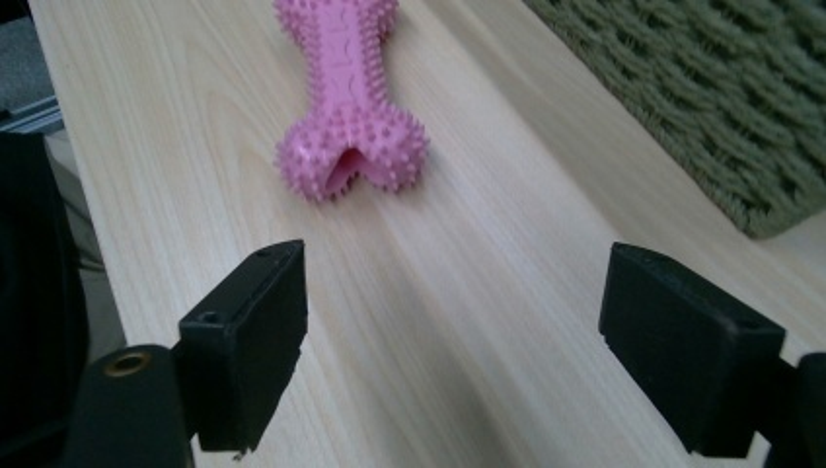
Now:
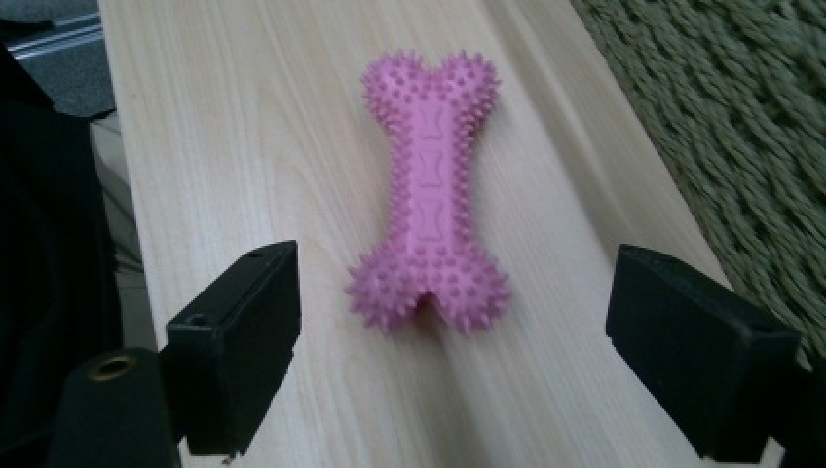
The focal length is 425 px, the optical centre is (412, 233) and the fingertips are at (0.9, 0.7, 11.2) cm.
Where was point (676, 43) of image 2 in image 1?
out of view
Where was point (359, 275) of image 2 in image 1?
[284, 144]
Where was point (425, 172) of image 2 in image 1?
[335, 55]
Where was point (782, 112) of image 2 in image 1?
out of view
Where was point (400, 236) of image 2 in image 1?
[318, 108]
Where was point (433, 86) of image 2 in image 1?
out of view
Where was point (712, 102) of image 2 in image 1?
out of view
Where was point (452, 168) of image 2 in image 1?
[360, 48]
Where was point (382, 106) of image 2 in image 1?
[293, 18]
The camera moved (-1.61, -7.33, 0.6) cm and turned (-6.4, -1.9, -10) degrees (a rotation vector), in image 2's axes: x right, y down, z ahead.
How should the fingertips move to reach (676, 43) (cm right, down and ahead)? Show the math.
In image 1: out of view, so can't triangulate
Estimated depth: about 16.3 cm
Right of the camera: about 10.3 cm
Down from the camera: about -7.4 cm
Offset = (right, down, depth) - fingertips = (10.3, -7.4, 16.3) - (0.9, 0.7, 11.2) = (9.4, -8.1, 5.1) cm
Between the fingers? no
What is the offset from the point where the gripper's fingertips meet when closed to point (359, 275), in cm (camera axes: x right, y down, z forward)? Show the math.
In image 1: (284, 144)
Lens distortion: small
Corrected for the turn = (284, 144) rotated by (6.4, 1.9, 10) degrees = (317, 74)
Parallax in y = 74 - 275 = -201 px
Pixels from centre = 74 - 233 = -159 px
Depth = (focal length * move down - pixels from centre * move ahead) / parallax = (425 * (-7.33) - (-159) * 0.6) / (-201) = (-3115.25 - (-95.4)) / (-201) = -3019.85 / (-201) = 15.0 cm
Right of the camera = (x - centre x) * depth / focal length = (359 - 412) * 15.0 / 425 = -1.9 cm
Down from the camera = (y - centre y) * depth / focal length = (275 - 233) * 15.0 / 425 = 1.5 cm
Offset = (right, down, depth) - fingertips = (-1.9, 1.5, 15.0) - (0.9, 0.7, 11.2) = (-2.8, 0.8, 3.8) cm
Between the fingers? no
